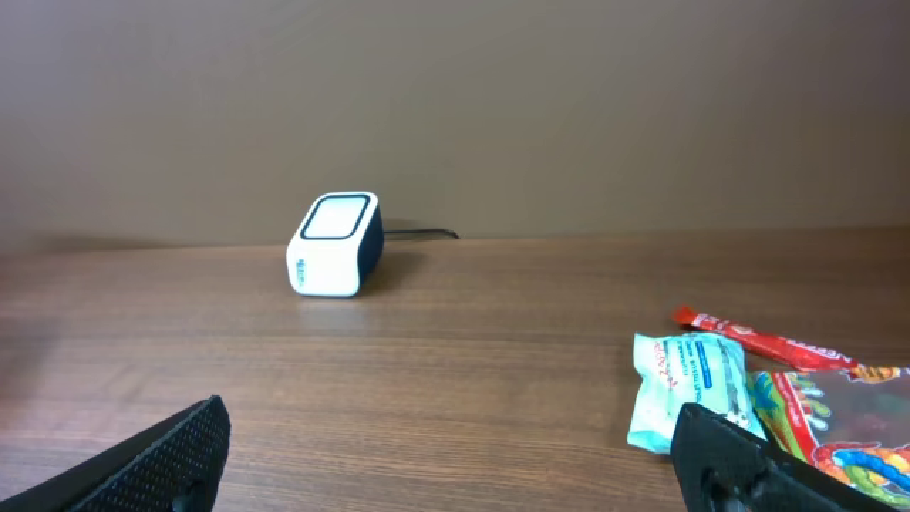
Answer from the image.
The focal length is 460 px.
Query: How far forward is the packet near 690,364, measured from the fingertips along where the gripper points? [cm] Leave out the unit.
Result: 20.0
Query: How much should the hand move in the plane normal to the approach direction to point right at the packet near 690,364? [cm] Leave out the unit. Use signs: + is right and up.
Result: +17.3, -14.1
